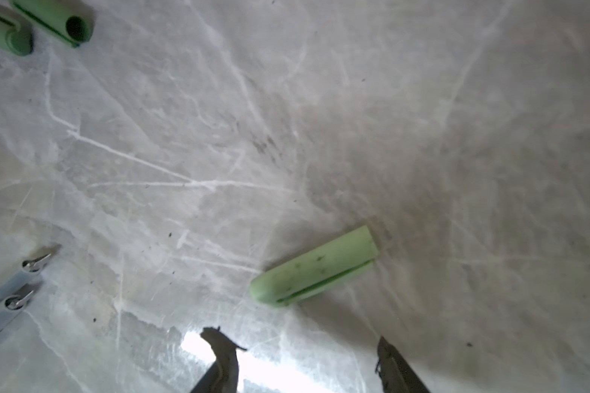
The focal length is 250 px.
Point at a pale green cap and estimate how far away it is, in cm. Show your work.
Pixel: (315, 265)
Endpoints: (255, 299), (375, 243)
Apparent span = sqrt((375 - 255)**2 + (299 - 243)**2) = 132 px
Actual span ~ 6.2 cm
Depth = focal length * actual span / apparent span = 250 * 6.2 / 132 = 11.7 cm
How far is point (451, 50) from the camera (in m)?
0.105
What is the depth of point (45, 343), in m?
0.151
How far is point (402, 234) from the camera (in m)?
0.110
